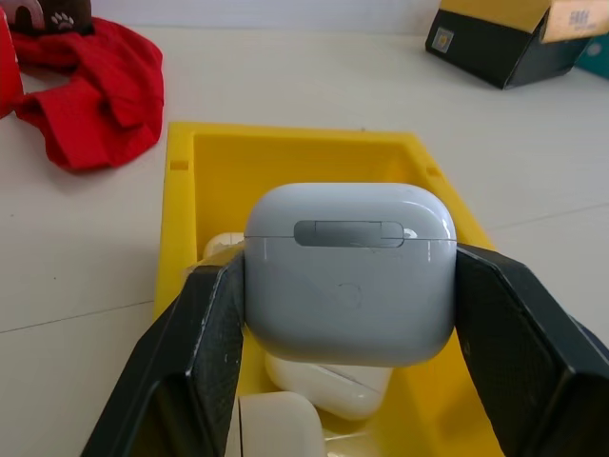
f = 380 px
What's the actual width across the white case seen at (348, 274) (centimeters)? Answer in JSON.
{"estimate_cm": 4.9}
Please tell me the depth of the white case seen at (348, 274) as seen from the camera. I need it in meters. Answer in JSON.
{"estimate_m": 0.085}
